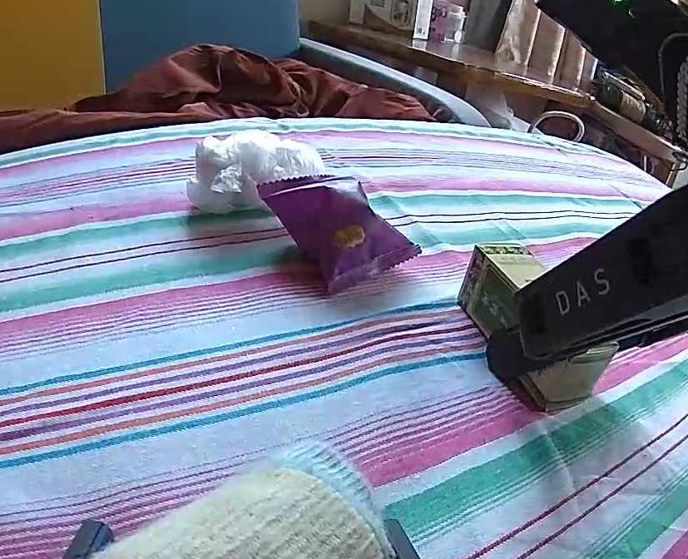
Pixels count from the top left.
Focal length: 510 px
**Please report how much more distance separates the camera from point (463,87) than from point (655,521).**
About 0.773 metres.

**Tell which is farther away: point (53,13) or point (110,180).**
Point (53,13).

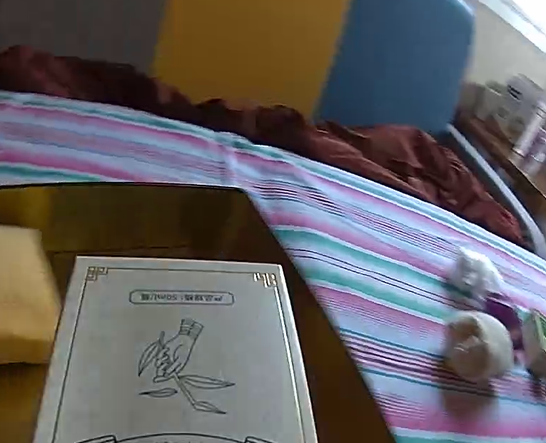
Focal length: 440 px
**Please report how much more distance separates the camera from point (394,247) than from point (229,398).**
About 0.345 metres.

**Tell which is farther away: point (35,93) or point (352,316).**
Point (35,93).

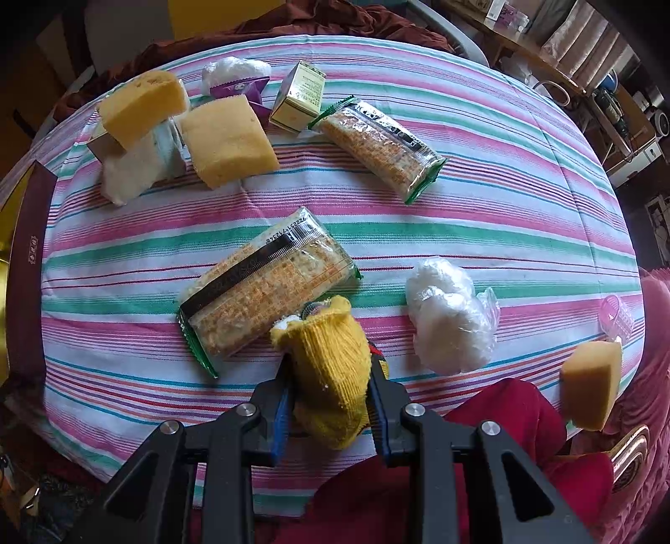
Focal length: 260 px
**Please report how much more distance separates the camera from point (442,116) than from point (444,358).**
About 0.078 metres.

**Tell which is farther away: point (230,360) or point (318,153).**
Point (318,153).

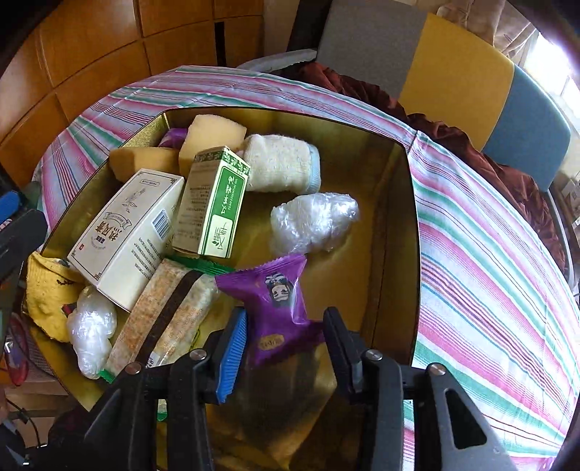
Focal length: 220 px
**Tell which is farther away: point (282,171) or point (435,116).**
Point (435,116).

